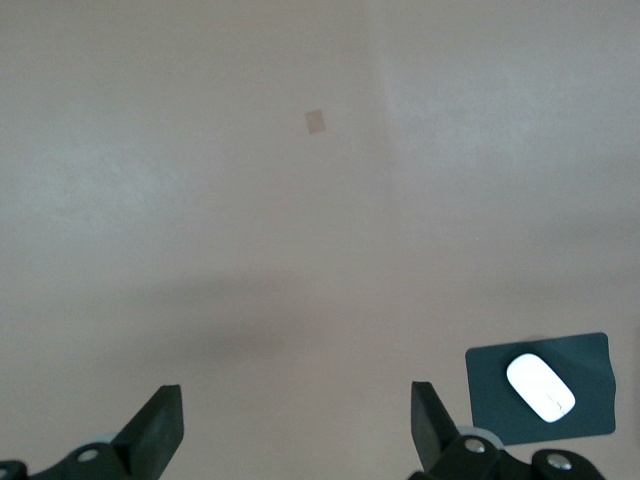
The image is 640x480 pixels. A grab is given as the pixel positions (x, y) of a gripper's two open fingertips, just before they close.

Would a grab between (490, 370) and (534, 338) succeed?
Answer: No

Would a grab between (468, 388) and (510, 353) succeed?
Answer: No

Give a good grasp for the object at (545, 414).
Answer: [[515, 401], [557, 367]]

